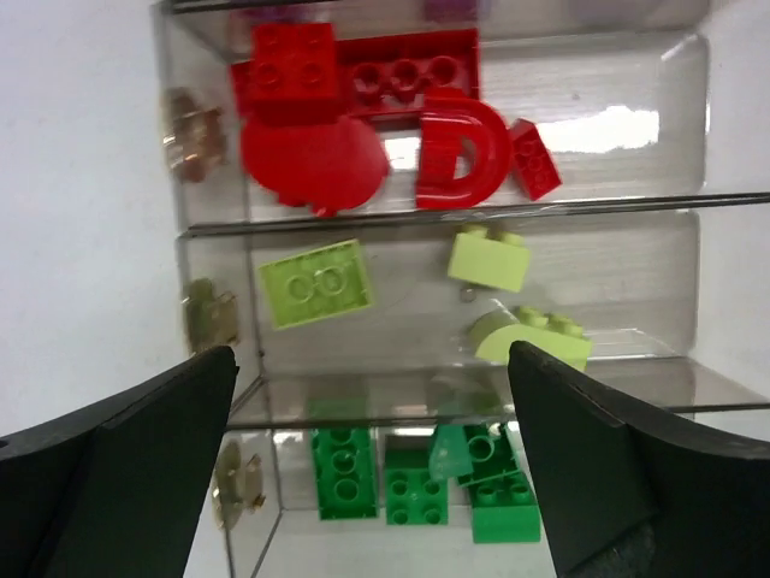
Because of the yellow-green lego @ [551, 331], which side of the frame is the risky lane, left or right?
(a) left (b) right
(b) right
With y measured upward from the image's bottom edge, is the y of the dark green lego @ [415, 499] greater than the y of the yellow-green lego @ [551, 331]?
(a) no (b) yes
(a) no
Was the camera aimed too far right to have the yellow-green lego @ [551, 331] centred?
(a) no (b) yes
(a) no
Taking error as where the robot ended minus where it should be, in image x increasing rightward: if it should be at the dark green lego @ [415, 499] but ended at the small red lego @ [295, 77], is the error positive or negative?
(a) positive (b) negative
(b) negative
